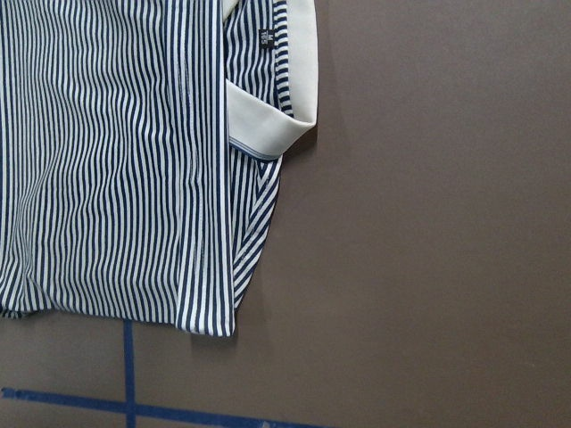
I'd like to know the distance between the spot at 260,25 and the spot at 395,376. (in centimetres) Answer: 27.5 centimetres.
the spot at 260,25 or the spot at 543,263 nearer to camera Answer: The spot at 543,263.
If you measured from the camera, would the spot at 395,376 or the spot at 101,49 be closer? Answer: The spot at 395,376.
